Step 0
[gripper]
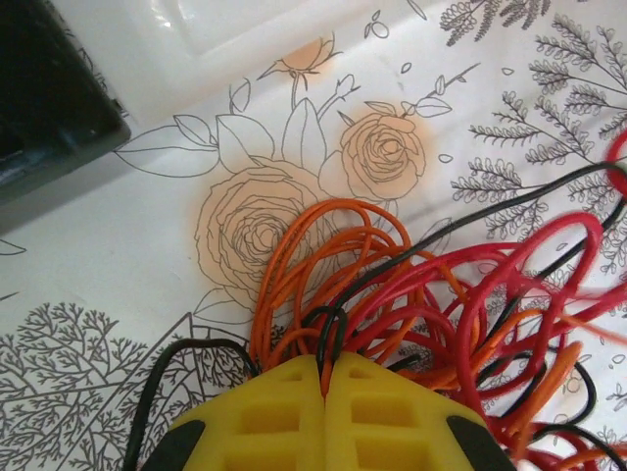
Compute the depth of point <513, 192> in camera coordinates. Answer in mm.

123

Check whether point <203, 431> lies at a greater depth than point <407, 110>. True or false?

False

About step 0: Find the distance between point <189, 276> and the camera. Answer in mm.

100

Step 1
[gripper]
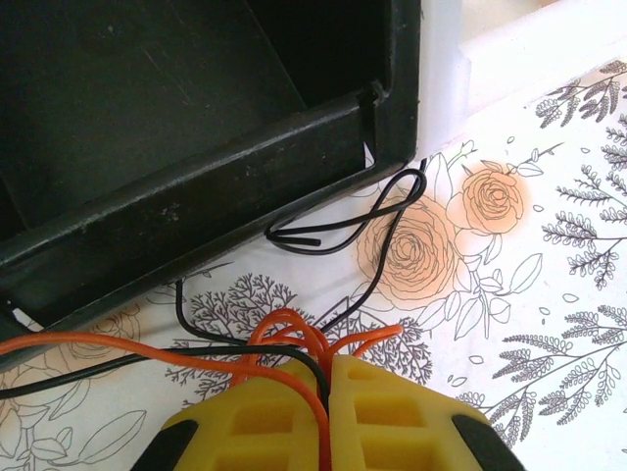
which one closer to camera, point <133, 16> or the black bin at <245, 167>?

black bin at <245, 167>

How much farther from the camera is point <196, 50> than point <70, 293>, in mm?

51

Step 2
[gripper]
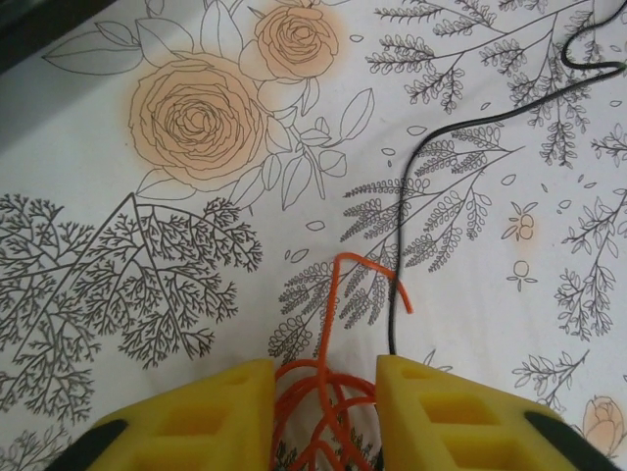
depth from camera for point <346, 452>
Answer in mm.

105

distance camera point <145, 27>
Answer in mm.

113

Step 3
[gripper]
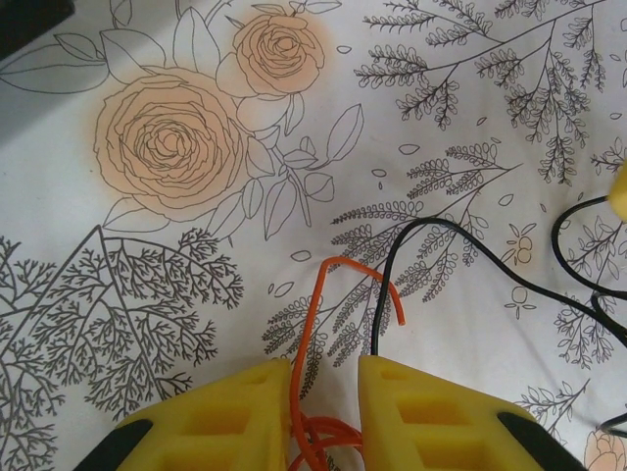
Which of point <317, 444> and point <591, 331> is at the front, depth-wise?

point <317, 444>

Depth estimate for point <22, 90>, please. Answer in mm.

95

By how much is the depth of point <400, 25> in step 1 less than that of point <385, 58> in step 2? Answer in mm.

46

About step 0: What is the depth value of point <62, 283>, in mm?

94

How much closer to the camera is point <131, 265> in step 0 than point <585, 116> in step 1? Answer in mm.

68

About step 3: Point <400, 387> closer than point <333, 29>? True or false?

True

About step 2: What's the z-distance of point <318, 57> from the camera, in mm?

123

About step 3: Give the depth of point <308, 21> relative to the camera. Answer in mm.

117

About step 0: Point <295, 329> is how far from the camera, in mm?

102

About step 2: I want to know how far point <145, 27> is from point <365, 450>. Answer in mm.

139

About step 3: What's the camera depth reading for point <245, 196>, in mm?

105

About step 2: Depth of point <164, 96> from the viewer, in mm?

111

